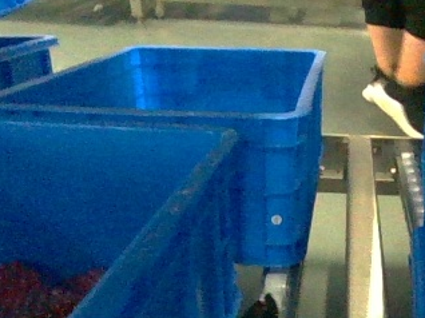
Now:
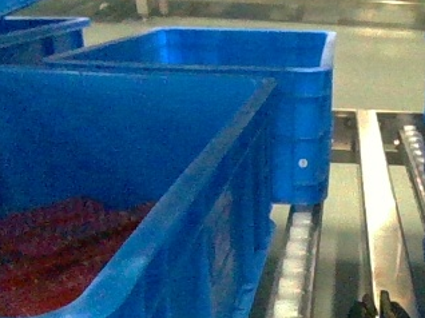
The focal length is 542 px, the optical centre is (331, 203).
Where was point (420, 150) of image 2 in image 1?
[416, 185]
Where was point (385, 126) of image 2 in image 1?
[381, 152]
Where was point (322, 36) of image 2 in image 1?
[311, 57]
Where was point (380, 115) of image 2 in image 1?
[375, 141]
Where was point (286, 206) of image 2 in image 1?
[258, 267]
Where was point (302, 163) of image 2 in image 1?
[276, 220]
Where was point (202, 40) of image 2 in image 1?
[180, 60]
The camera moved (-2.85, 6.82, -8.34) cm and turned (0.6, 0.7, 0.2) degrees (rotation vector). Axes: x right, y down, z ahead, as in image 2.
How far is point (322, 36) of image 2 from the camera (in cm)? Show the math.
Same point in image 1: (311, 57)
Lens distortion: small
Corrected for the turn = (311, 57) rotated by (-0.6, -0.7, -0.2) degrees = (304, 63)
Shift in y = 63 − 36 = 27 px
Pixels from centre = 63 − 203 = -140 px
Depth = (focal length × move down − pixels from centre × move ahead) / shift = (542 × 6.82 − (-140) × (-8.34)) / 27 = (3696.44 − 1167.6) / 27 = 2528.84 / 27 = 93.7 cm
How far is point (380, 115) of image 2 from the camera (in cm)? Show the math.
Same point in image 1: (375, 141)
Lens distortion: small
Corrected for the turn = (375, 141) rotated by (-0.6, -0.7, -0.2) degrees = (368, 147)
Shift in y = 147 − 115 = 32 px
Pixels from centre = 147 − 203 = -56 px
Depth = (focal length × move down − pixels from centre × move ahead) / shift = (542 × 6.82 − (-56) × (-8.34)) / 32 = (3696.44 − 467.04) / 32 = 3229.4 / 32 = 100.9 cm
